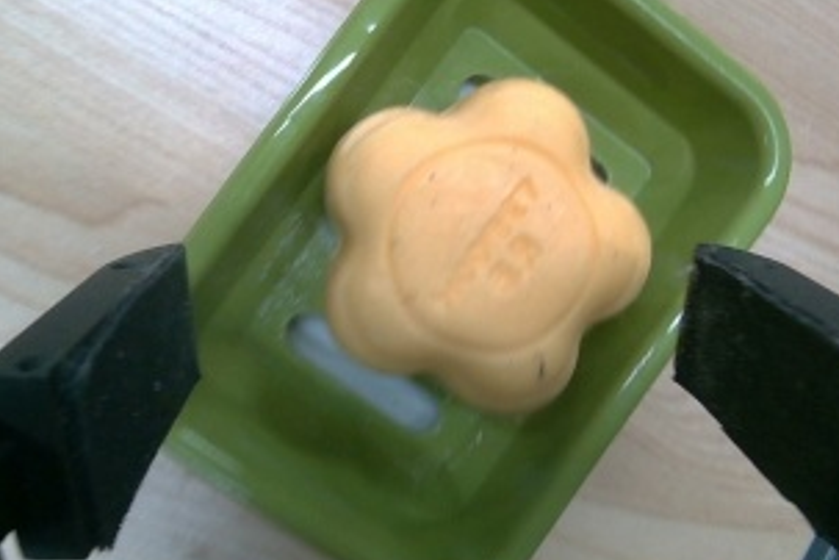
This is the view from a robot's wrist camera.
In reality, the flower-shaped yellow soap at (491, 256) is 6 cm wide.
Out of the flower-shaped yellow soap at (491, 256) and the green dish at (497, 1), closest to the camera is the flower-shaped yellow soap.
